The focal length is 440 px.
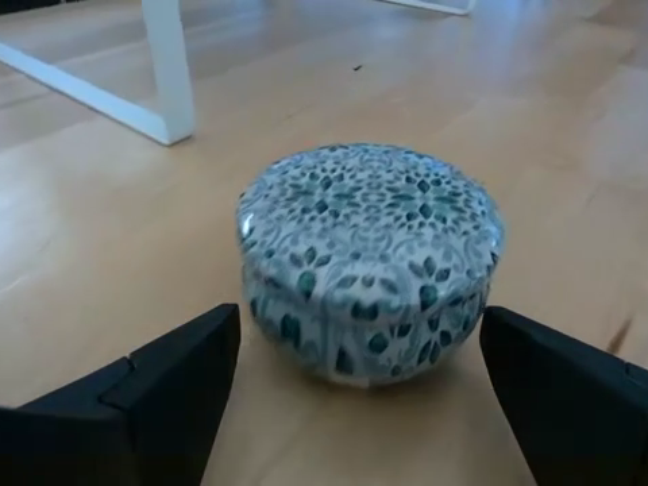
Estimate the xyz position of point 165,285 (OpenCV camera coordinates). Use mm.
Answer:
(-50, 14, 138)

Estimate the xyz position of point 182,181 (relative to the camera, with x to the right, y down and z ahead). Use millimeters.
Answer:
(-59, -26, 183)

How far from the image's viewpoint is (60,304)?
0.131 metres

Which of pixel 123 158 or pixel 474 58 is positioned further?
pixel 474 58

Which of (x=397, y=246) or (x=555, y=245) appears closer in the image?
(x=397, y=246)

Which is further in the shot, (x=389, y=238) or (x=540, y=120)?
(x=540, y=120)

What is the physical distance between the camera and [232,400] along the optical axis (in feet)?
0.358

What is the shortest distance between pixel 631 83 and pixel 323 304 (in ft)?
0.985

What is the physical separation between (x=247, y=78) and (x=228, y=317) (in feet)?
0.690

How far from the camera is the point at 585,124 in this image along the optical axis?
0.231 meters

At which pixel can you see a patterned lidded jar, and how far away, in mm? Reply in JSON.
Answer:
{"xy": [370, 259], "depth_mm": 85}

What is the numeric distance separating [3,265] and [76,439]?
0.124 metres

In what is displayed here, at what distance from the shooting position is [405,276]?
0.273ft

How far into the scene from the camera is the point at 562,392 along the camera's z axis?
0.076 meters

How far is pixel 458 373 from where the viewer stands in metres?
0.117

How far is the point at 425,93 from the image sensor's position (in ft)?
0.846

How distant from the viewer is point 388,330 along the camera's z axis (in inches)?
3.28

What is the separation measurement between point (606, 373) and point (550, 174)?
5.64 inches
